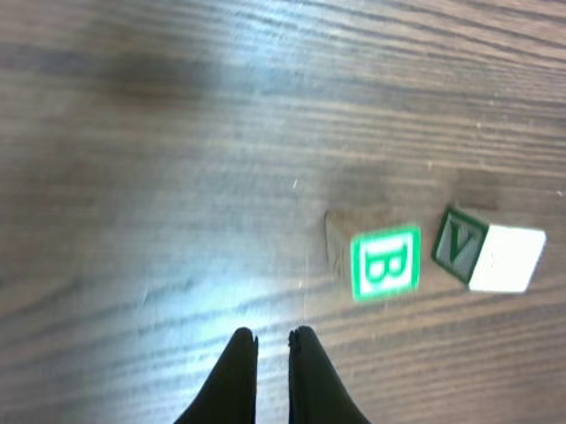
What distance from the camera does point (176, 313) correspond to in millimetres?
175

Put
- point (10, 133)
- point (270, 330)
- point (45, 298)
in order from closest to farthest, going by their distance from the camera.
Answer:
1. point (10, 133)
2. point (45, 298)
3. point (270, 330)

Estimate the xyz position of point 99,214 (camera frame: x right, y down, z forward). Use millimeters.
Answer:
(-75, 1, 152)

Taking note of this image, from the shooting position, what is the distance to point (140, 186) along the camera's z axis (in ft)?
0.50

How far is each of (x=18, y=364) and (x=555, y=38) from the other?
0.28 meters

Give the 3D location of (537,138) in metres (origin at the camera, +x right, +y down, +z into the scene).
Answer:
(0.123, -0.036, 0.189)

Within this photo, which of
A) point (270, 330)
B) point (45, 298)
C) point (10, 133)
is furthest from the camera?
point (270, 330)

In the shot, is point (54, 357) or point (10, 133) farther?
point (54, 357)

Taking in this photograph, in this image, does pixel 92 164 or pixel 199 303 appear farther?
pixel 199 303

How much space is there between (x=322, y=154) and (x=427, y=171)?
5.3 centimetres

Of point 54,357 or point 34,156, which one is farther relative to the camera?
point 54,357

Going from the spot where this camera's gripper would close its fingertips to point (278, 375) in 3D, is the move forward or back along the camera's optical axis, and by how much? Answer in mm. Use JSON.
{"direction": "back", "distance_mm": 25}

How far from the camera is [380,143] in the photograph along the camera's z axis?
0.560ft

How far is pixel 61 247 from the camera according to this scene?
0.502 ft

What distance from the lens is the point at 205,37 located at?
14.0cm

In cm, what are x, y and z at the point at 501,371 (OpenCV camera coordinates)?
(13.6, 9.9, 24.1)

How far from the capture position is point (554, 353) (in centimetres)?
24.7

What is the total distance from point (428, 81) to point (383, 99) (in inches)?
0.84

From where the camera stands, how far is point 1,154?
13.7 centimetres

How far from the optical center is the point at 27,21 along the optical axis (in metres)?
0.13

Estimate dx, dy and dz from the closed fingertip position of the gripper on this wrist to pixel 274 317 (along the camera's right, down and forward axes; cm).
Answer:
(0.0, 1.8, 9.4)

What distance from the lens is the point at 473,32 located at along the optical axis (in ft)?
0.54

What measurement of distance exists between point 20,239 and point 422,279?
0.19m

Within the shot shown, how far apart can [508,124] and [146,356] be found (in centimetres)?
20.4

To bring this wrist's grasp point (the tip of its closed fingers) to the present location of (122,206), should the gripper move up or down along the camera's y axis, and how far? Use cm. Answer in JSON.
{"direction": "up", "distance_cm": 3.6}

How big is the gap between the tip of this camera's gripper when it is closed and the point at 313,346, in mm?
17

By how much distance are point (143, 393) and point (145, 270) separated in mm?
69
